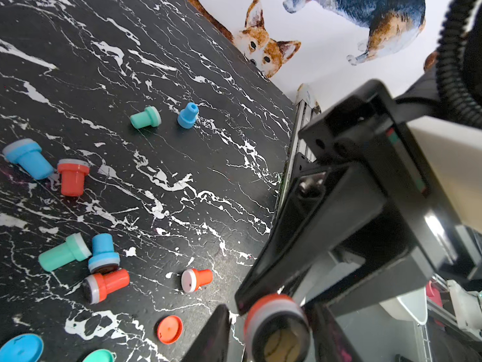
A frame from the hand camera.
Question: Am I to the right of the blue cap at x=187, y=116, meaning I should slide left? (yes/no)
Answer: yes

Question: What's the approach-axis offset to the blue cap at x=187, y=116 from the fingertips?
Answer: 29.9 centimetres

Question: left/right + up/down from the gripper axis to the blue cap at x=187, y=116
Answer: 13.6 centimetres left / 3.0 centimetres up

